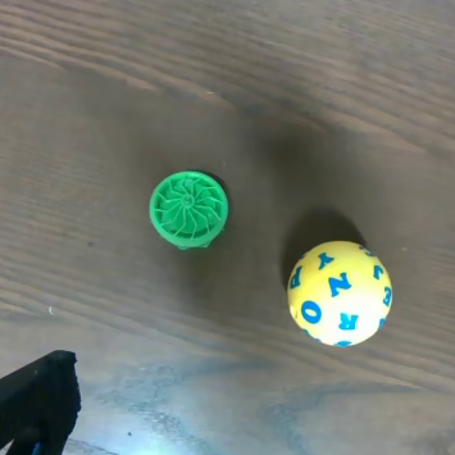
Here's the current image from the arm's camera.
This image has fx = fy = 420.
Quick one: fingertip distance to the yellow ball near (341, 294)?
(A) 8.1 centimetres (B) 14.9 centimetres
(B) 14.9 centimetres
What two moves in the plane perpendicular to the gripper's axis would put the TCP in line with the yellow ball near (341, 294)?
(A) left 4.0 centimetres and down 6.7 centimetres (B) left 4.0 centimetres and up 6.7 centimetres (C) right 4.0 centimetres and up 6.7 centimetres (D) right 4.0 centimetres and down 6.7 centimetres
(D) right 4.0 centimetres and down 6.7 centimetres
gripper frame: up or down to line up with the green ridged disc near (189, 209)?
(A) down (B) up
(A) down
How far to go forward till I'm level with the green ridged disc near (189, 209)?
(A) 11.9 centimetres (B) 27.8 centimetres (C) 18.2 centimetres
(C) 18.2 centimetres
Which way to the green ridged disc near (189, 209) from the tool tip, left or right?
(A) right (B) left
(B) left
